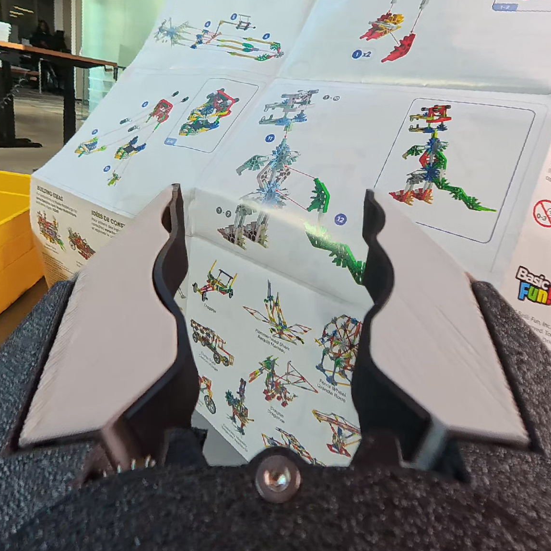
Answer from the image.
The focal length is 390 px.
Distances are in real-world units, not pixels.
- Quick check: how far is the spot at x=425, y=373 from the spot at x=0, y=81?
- Around 174.3in, point to point.
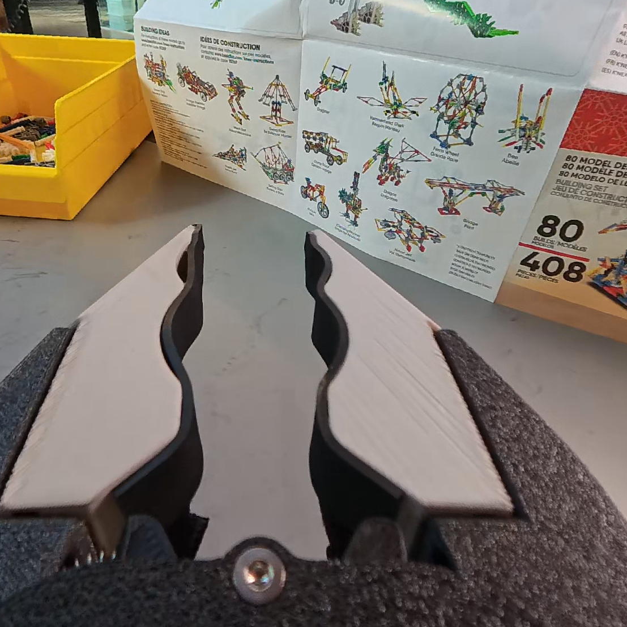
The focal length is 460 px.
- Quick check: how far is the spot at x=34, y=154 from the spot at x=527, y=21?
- Around 18.1in, point to point.
